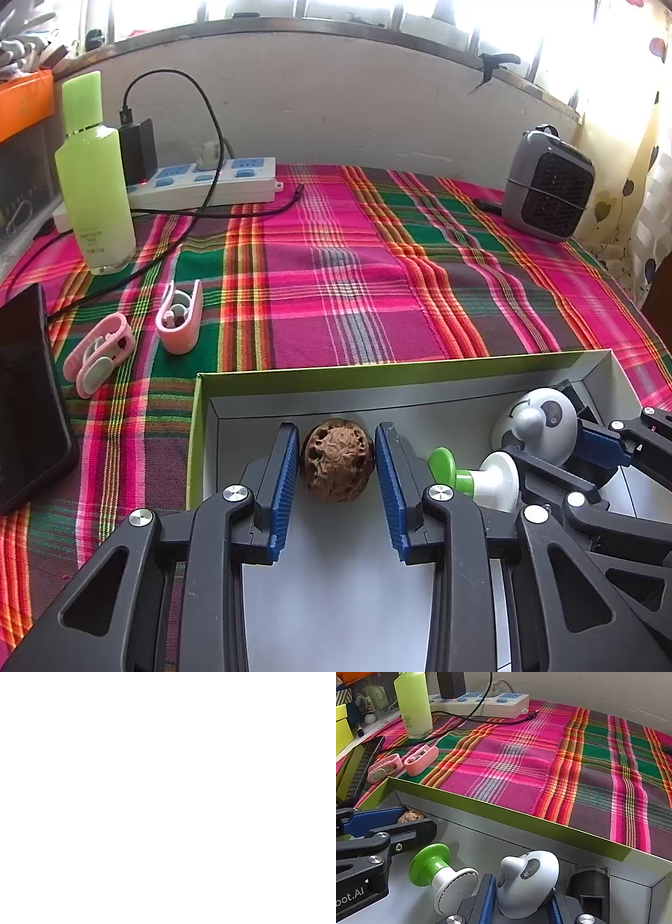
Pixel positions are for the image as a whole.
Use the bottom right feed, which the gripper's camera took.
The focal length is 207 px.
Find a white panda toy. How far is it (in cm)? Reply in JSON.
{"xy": [529, 882], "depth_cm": 9.8}
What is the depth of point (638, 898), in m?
0.120
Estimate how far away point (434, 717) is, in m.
0.327
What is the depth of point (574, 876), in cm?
11.8
